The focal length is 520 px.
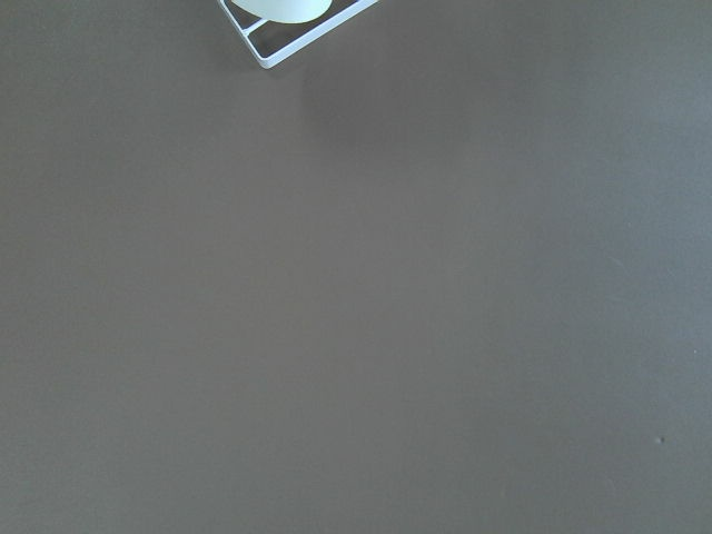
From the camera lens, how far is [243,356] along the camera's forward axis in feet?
1.212

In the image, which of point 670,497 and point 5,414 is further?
point 670,497

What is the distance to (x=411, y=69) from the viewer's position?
0.389m

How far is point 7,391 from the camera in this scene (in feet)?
1.174

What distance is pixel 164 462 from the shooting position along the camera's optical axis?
1.186 feet

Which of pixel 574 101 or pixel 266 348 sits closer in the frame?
pixel 266 348

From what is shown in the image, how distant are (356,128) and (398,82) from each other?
47 millimetres

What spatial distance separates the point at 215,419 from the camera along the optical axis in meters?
0.366

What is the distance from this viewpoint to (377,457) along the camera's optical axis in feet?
1.217

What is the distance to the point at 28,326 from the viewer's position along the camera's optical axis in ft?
1.185

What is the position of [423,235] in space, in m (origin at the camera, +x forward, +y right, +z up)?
(0.382, 0.049, 0.026)

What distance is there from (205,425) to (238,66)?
261 millimetres

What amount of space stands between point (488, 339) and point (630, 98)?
217 mm

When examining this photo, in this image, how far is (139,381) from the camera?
36.4cm

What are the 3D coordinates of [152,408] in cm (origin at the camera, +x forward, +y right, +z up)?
(36.3, -14.3, -9.7)

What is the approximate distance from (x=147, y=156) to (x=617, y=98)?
1.169ft

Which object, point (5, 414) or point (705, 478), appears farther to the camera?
point (705, 478)

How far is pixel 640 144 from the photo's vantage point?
0.397m

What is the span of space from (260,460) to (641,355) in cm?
29.0

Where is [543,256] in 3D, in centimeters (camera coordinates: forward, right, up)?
(38.7, 14.0, 1.0)

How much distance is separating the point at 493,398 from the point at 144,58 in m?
0.356
